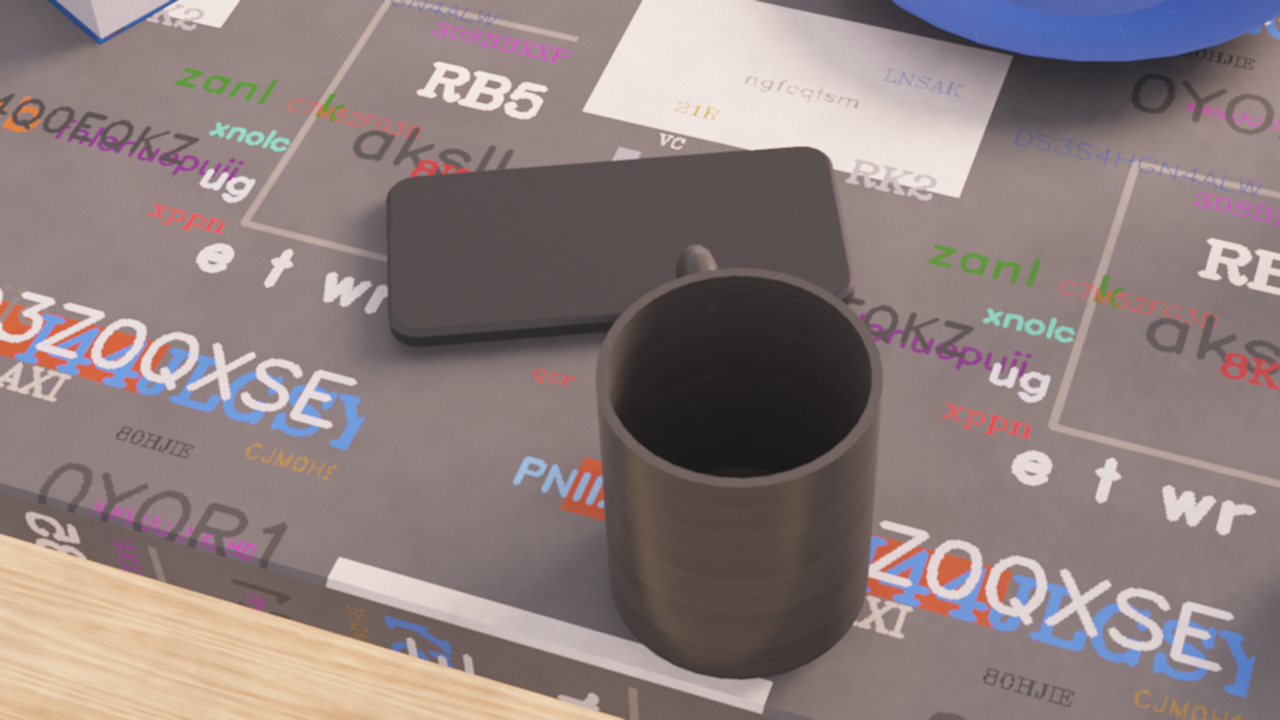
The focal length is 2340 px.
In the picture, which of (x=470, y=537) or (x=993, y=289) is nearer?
(x=470, y=537)

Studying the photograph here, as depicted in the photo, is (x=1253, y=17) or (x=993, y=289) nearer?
(x=993, y=289)

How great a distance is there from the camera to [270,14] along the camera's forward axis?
894mm

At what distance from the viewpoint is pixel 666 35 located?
0.879 m

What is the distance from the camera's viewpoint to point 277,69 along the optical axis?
87.4 centimetres

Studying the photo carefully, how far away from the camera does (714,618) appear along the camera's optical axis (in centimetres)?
66.9

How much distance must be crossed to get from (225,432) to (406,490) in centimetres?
6.6

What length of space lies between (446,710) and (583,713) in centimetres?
9.8

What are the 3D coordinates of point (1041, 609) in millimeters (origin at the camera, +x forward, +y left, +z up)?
(705, -121, -75)

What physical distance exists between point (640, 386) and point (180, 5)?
0.310 m

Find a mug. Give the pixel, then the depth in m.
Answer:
(738, 414), 0.719 m

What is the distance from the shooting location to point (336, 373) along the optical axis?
2.543 feet

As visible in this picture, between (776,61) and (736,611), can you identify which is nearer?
(736,611)

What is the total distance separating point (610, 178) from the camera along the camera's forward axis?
0.819 m

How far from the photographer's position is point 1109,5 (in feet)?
2.876

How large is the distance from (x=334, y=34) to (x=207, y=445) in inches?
7.86

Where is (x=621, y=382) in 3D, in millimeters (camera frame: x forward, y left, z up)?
(674, 5, -6)

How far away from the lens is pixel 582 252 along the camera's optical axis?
2.612 ft
